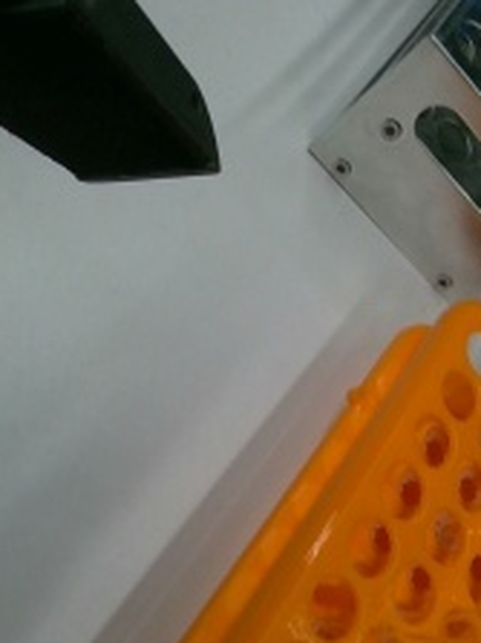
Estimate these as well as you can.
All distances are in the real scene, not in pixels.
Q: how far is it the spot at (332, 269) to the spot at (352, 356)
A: The distance is about 3.8 centimeters.
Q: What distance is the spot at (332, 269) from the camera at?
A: The depth is 27.2 centimeters.
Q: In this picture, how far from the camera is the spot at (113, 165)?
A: About 9.1 centimeters.
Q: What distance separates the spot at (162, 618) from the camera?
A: The depth is 19.1 centimeters.
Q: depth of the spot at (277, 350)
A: That's 24.6 centimeters.
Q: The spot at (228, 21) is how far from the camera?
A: The spot at (228, 21) sits about 28.5 centimeters away.
